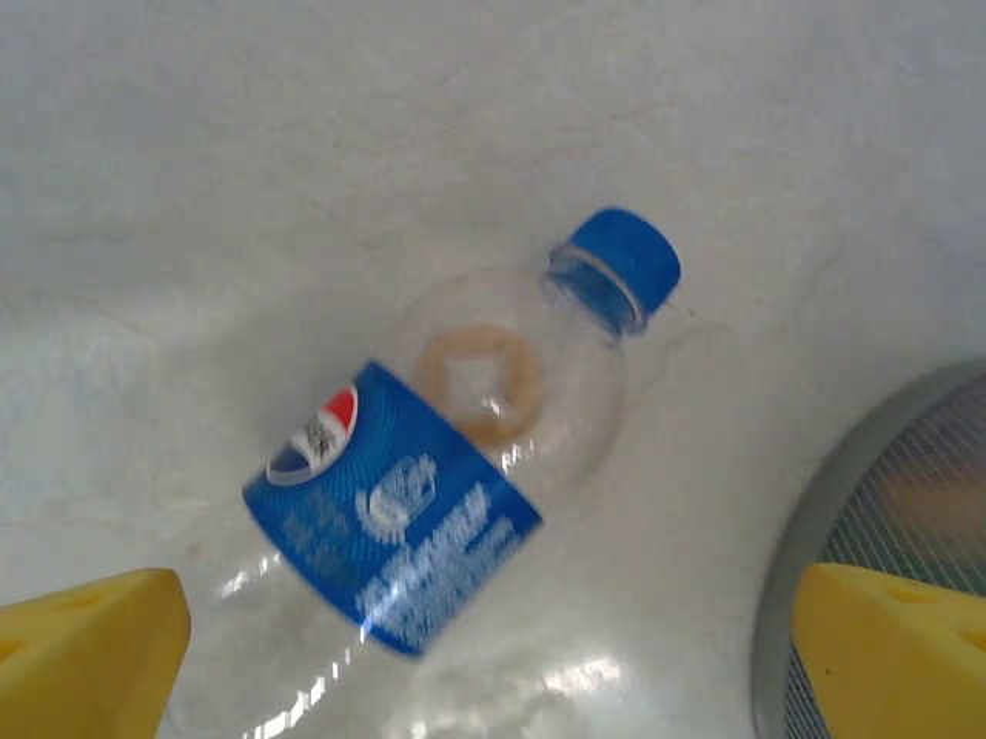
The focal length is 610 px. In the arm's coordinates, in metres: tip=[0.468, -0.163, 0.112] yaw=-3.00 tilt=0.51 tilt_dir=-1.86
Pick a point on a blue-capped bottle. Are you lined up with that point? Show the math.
Blue-capped bottle: at (438, 518)
Going straight down, the gripper lands at: (454, 548)
Offset right in the image ≈ -0.004 m
Offset up in the image ≈ 0.007 m
Image right, in the arm's axes = (cos(yaw), sin(yaw)) = (cos(-3.00), sin(-3.00)) = (-0.990, -0.141)
Image up, in the arm's axes = (-sin(yaw), cos(yaw)) = (0.141, -0.990)
Move = offset right × image right + offset up × image up = -0.004 × (-0.990, -0.141) + 0.007 × (0.141, -0.990) = (0.005, -0.006) m
New position = tip + move = (0.468, -0.163) + (0.005, -0.006) = (0.473, -0.169) m
Length of the move = √(0.005² + (-0.006)²) = 0.008 m
Lined up (within 0.02 m)? 0.008 < 0.02, so yes
